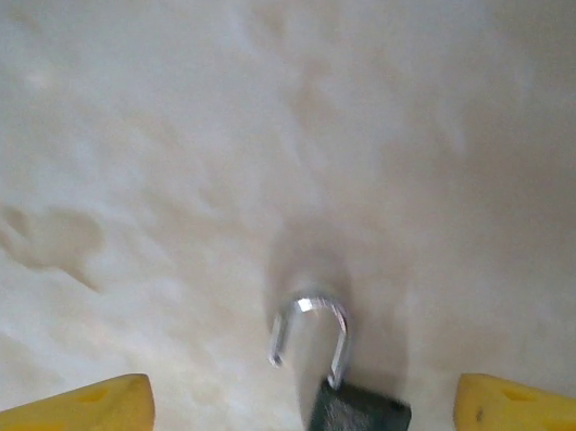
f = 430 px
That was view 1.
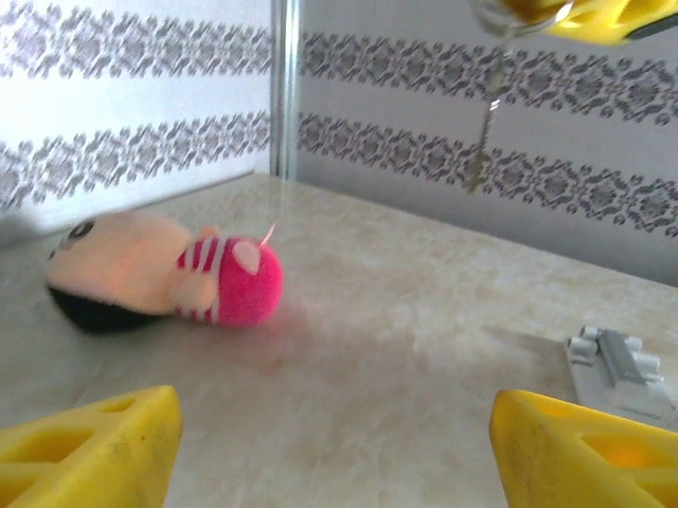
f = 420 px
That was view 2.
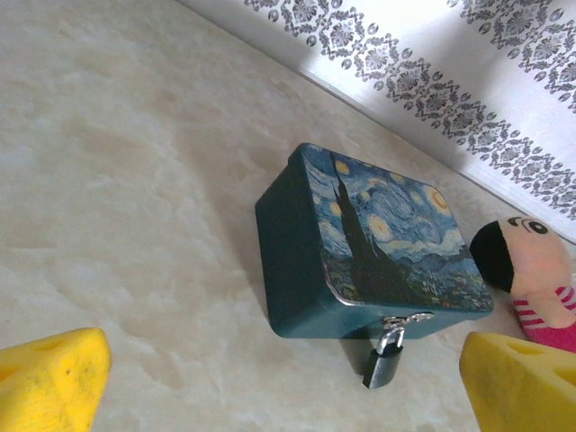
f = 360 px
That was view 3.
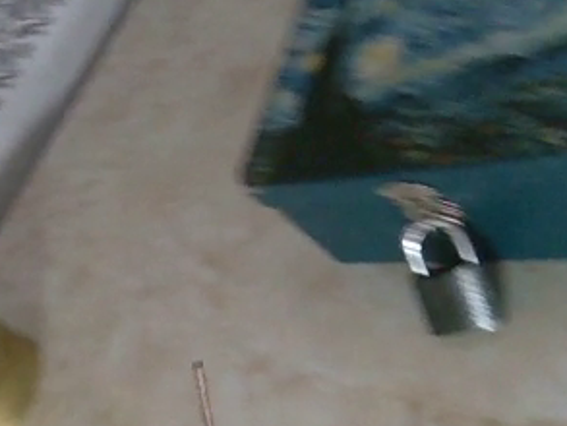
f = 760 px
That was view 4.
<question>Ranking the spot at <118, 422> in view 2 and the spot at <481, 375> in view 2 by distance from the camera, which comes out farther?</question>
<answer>The spot at <481, 375> in view 2</answer>
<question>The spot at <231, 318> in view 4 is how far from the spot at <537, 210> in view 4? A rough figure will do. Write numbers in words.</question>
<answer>Seven inches</answer>
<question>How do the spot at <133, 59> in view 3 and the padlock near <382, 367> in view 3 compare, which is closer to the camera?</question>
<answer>The padlock near <382, 367> in view 3</answer>
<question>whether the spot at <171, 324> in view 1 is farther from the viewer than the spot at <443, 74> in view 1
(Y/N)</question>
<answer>Y</answer>
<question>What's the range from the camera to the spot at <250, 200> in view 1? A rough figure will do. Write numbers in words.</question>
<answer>Six inches</answer>
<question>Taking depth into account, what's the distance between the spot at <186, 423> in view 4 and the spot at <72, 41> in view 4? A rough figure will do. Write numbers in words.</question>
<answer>Nineteen inches</answer>
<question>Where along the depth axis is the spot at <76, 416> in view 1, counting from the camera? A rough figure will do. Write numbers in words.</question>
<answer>Three inches</answer>
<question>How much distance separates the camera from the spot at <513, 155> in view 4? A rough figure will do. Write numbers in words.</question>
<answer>Ten inches</answer>
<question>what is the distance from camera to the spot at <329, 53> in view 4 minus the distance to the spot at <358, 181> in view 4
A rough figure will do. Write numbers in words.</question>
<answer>Two inches</answer>
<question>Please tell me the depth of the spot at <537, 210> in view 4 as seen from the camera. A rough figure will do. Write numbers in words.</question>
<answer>Eleven inches</answer>
